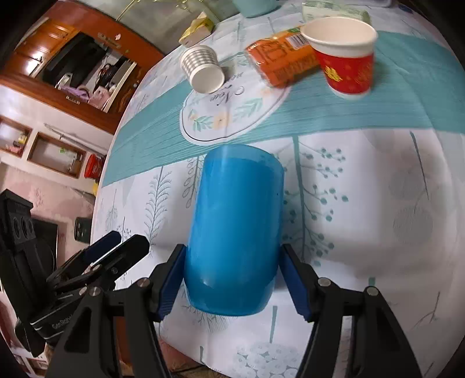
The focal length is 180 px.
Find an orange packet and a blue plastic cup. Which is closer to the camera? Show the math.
Orange packet: at (281, 57), depth ≈ 13.5 cm
Blue plastic cup: at (231, 257), depth ≈ 9.3 cm
Comparison: 9.3 < 13.5
Closer: blue plastic cup
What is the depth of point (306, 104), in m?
0.160
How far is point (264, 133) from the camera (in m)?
0.180
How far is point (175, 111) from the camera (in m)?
0.298
